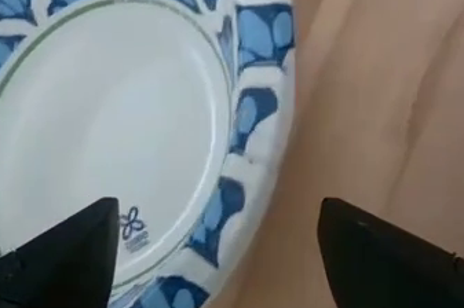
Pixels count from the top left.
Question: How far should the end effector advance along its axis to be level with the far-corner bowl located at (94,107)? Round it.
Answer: About 10 centimeters

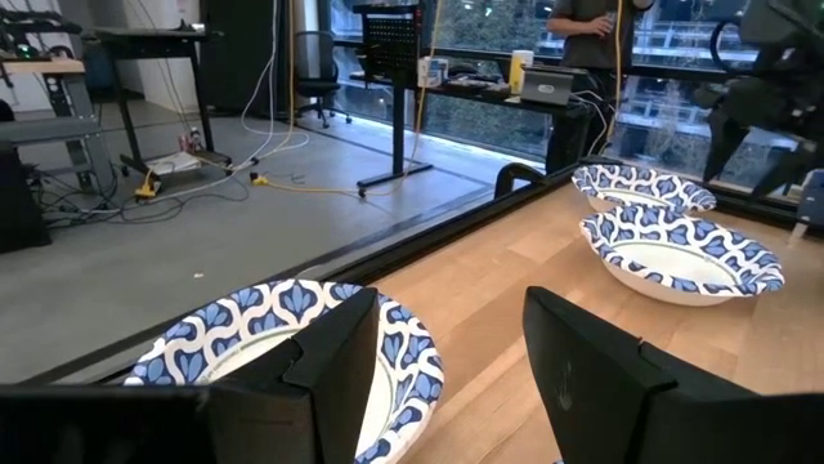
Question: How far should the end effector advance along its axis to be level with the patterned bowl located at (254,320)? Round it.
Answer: About 18 centimeters

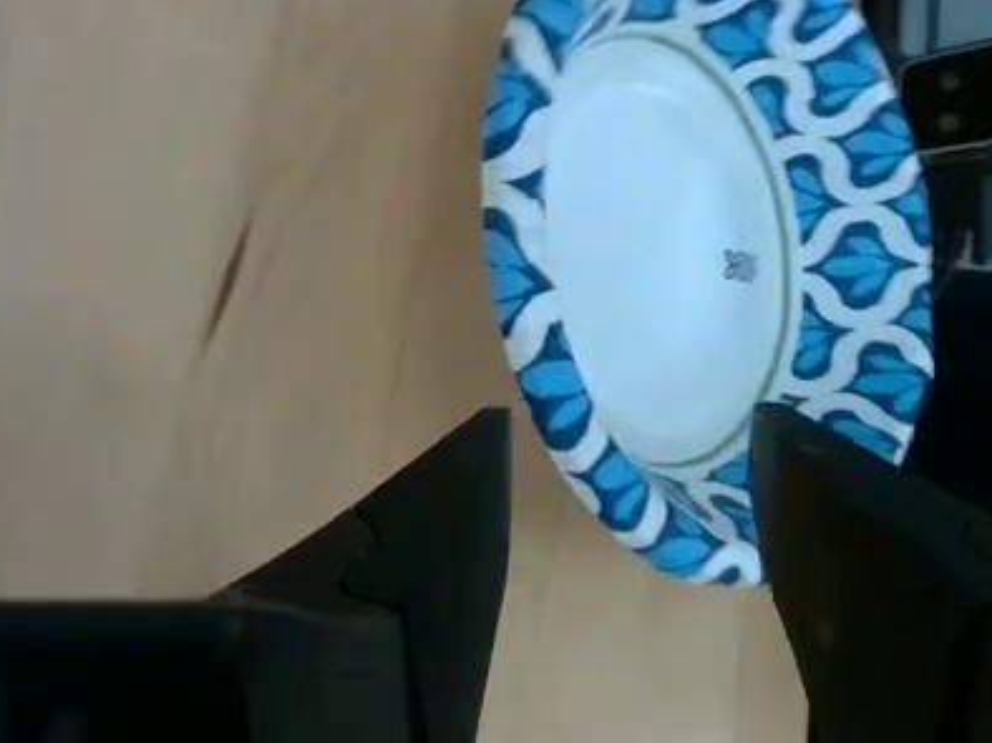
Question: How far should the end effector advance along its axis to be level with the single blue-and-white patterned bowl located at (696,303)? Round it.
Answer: About 15 centimeters

